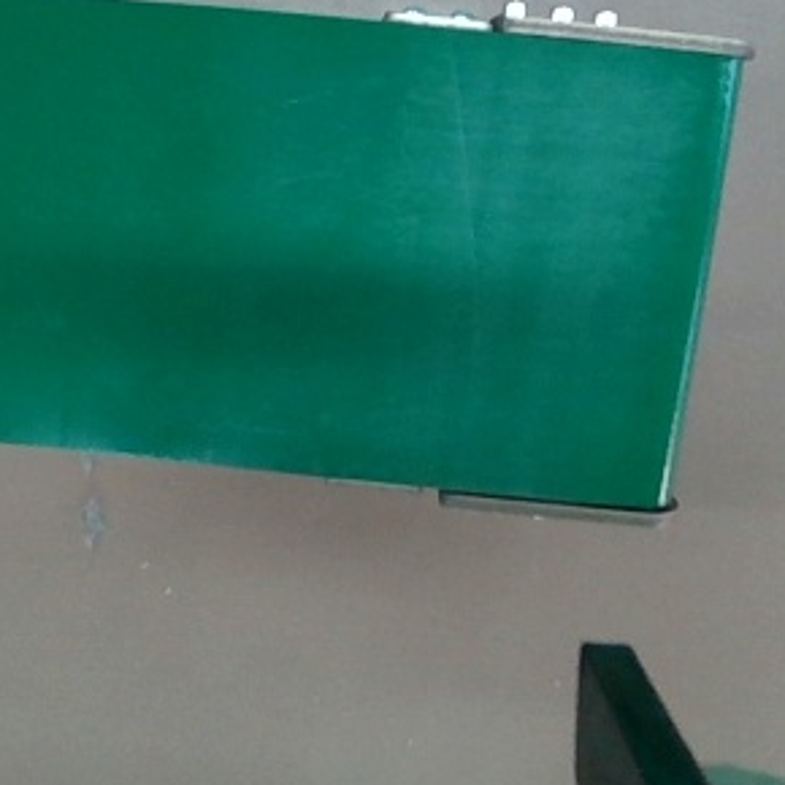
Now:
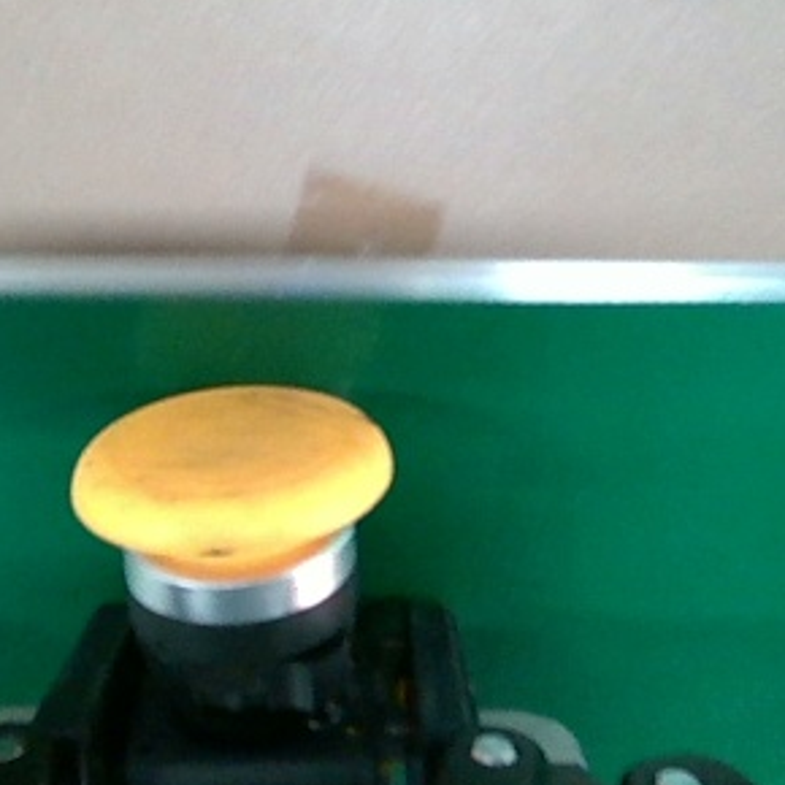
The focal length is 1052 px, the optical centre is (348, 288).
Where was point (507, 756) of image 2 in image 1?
on the gripper
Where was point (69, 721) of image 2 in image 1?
on the gripper
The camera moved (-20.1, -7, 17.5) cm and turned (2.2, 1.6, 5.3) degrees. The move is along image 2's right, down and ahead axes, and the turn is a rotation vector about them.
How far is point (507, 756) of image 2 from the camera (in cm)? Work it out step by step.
In image 1: it moves with the camera, so can't triangulate
Estimated depth ~ 11.5 cm
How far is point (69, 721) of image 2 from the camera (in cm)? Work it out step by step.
In image 1: it moves with the camera, so can't triangulate
Estimated depth ~ 12.5 cm
